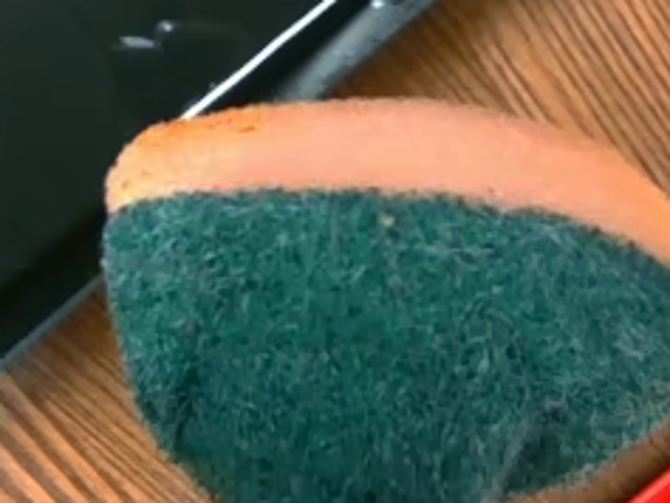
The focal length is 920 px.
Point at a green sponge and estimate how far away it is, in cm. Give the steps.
Position in the image: (402, 351)
Endpoints: (188, 465), (533, 209)
Size in pixels = √((533 - 188)² + (465 - 209)²) = 430 px
Actual size ≈ 3.4 cm
Distance = focal length · actual size / size in pixels = 920 · 3.4 / 430 = 7.3 cm
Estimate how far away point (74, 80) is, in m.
0.182
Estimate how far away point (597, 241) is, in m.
0.071
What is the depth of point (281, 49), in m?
0.187
